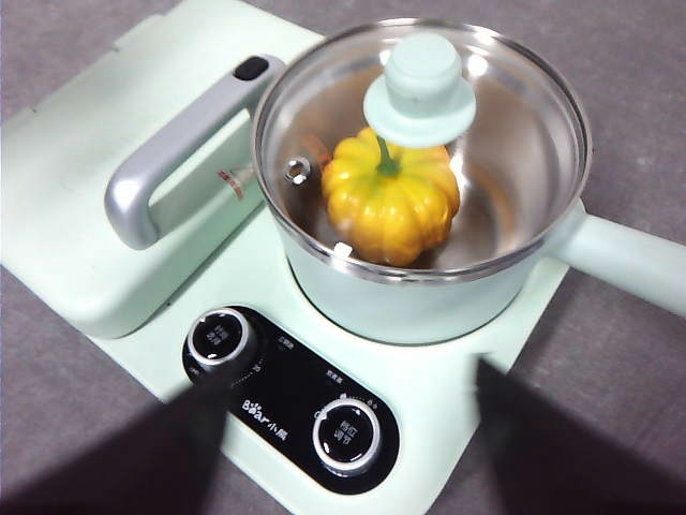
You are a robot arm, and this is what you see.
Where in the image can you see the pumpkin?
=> column 391, row 197
